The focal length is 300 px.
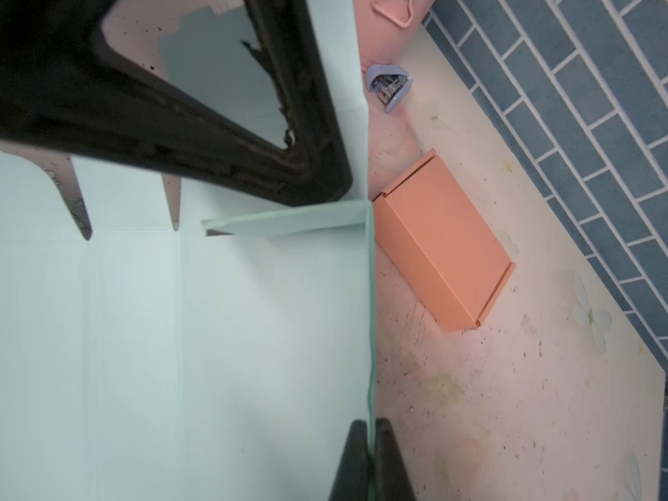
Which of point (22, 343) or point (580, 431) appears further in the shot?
point (580, 431)

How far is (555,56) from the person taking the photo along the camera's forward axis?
1.310 ft

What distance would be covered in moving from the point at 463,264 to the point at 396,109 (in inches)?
8.27

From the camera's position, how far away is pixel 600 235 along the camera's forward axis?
18.27 inches

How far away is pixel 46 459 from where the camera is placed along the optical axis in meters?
0.16

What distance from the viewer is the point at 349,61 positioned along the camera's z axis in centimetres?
11.8

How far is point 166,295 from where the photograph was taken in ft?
0.54

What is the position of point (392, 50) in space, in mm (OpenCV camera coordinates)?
(71, -218, 356)

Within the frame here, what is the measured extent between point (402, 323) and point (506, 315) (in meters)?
0.16

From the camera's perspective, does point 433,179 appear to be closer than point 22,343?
No

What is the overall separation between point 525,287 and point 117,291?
17.06 inches

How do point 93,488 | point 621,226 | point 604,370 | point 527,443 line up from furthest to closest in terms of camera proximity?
1. point 621,226
2. point 604,370
3. point 527,443
4. point 93,488

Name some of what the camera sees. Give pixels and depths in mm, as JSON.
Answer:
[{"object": "side panel", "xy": [118, 330], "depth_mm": 177}, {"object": "stapler", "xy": [387, 87], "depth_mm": 359}]

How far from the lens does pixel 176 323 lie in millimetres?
160

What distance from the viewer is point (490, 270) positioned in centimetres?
30.2

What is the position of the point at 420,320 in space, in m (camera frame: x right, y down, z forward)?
(0.090, 0.068, 0.298)

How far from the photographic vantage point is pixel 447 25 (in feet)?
1.57

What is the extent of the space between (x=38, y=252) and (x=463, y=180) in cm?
41.3
